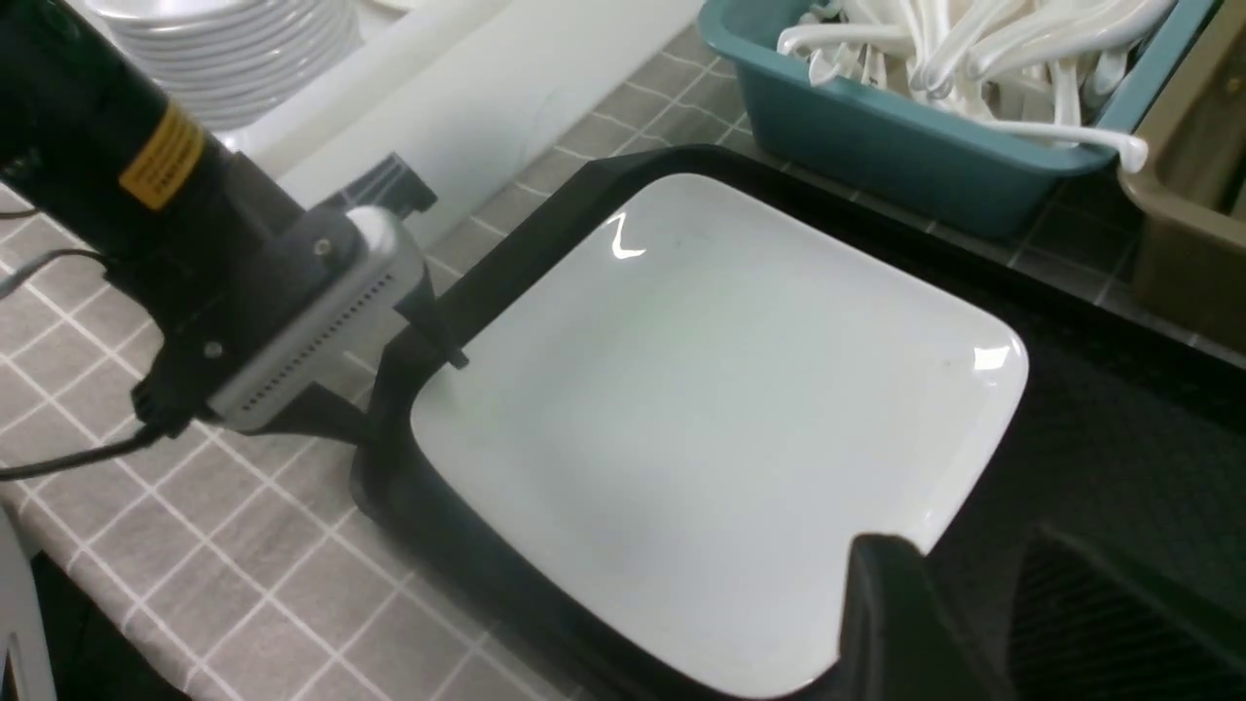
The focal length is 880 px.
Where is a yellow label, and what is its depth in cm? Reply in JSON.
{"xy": [161, 157], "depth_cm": 28.0}
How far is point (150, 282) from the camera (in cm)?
29.4
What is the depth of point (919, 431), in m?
0.428
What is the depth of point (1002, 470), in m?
0.417
